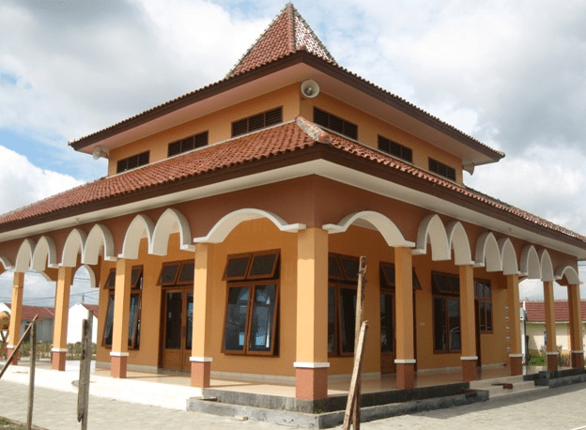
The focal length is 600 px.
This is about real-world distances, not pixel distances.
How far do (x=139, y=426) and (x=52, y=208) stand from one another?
300 inches

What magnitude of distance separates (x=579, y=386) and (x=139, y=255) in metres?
12.3

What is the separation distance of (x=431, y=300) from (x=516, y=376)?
2922 millimetres

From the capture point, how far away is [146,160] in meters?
16.1

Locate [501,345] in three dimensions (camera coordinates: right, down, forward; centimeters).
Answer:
(673, 424, 1952)

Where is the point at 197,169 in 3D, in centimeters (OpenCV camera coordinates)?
(-174, -83, 1100)

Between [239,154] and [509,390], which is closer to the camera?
[239,154]

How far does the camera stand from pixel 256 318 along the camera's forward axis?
12.9m

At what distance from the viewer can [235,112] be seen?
1361 cm

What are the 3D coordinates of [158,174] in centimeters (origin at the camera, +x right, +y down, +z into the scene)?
(-289, -88, 1293)

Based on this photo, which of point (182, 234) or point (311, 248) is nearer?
point (311, 248)

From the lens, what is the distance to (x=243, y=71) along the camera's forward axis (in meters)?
12.3

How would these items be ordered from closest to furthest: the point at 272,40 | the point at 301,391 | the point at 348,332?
the point at 301,391
the point at 348,332
the point at 272,40

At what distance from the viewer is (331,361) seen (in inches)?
495

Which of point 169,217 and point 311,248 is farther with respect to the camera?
point 169,217

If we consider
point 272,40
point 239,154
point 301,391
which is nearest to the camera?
point 301,391

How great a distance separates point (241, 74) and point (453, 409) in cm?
766

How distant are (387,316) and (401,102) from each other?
5102mm

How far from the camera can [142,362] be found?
15.7 m

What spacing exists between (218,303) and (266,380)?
7.20 feet

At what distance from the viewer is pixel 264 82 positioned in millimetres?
12398

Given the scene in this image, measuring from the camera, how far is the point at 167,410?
10.4 metres

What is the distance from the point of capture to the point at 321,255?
31.3 ft
